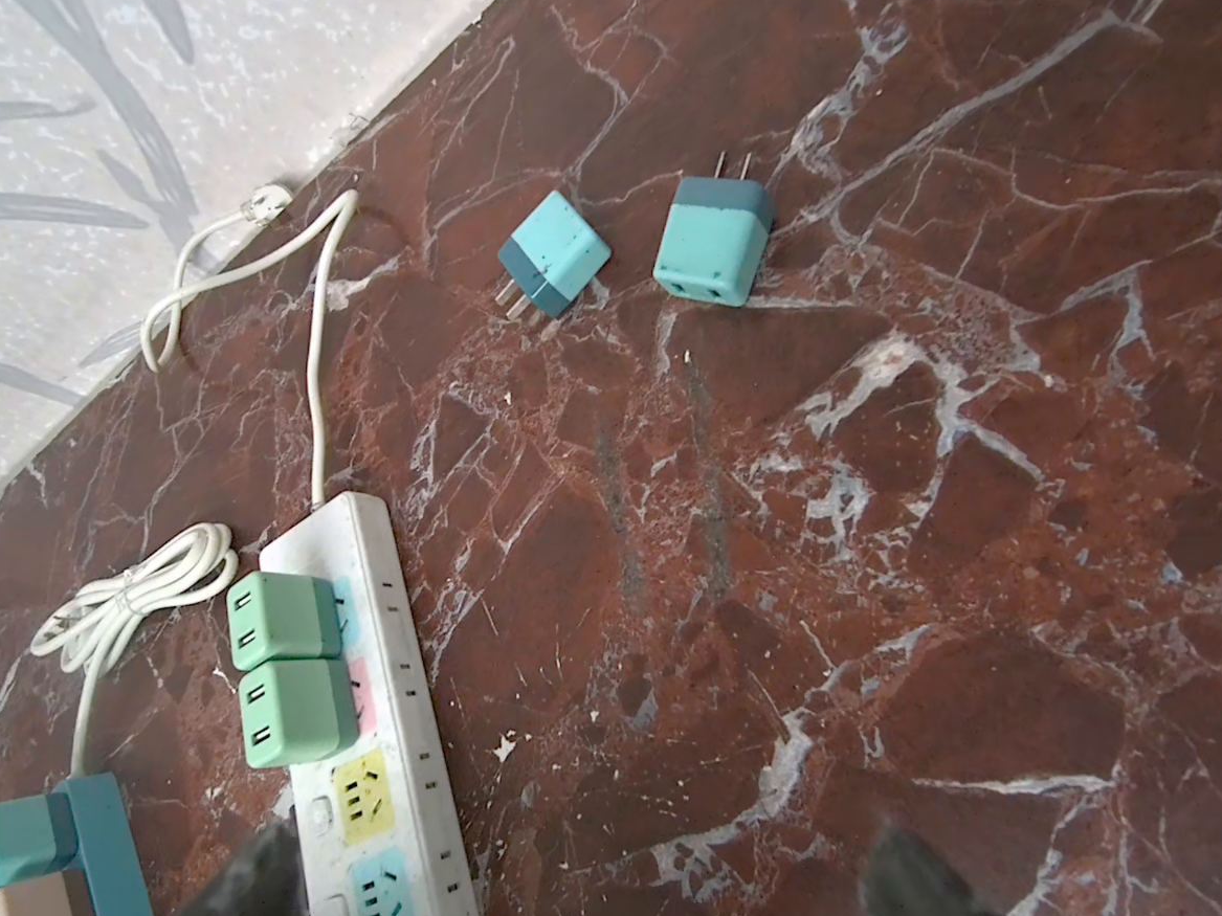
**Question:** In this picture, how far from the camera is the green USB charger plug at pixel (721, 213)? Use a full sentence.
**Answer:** In this image, the depth of the green USB charger plug at pixel (721, 213) is roughly 309 millimetres.

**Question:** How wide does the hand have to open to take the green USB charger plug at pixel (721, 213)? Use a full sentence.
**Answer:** The real width of the green USB charger plug at pixel (721, 213) is roughly 45 millimetres.

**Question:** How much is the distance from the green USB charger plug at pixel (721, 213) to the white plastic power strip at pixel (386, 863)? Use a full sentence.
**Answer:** The white plastic power strip at pixel (386, 863) lies at a distance from the green USB charger plug at pixel (721, 213) of about 313 millimetres.

